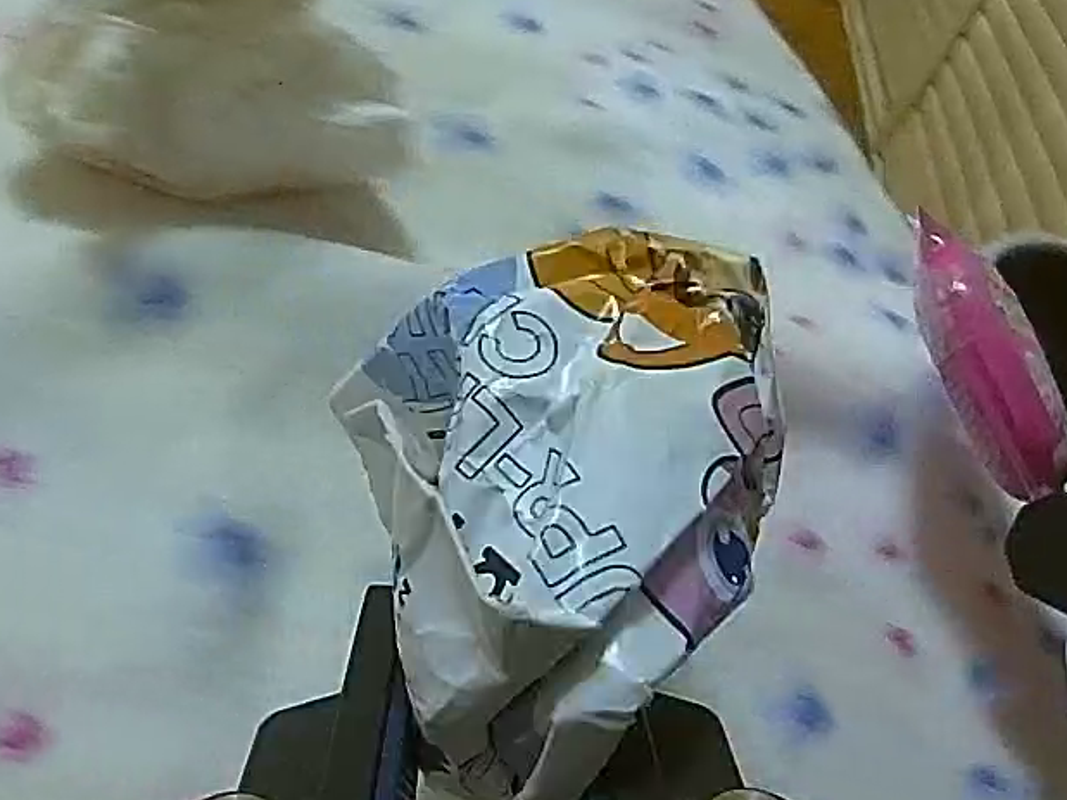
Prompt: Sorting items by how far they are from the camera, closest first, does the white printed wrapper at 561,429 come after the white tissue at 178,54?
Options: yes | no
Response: no

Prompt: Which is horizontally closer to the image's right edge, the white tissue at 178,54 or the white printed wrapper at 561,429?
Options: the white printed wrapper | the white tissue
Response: the white printed wrapper

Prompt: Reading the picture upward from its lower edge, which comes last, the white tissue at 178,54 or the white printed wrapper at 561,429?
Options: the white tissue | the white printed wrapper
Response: the white tissue

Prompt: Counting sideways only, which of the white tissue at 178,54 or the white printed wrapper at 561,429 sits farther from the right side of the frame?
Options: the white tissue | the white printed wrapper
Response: the white tissue

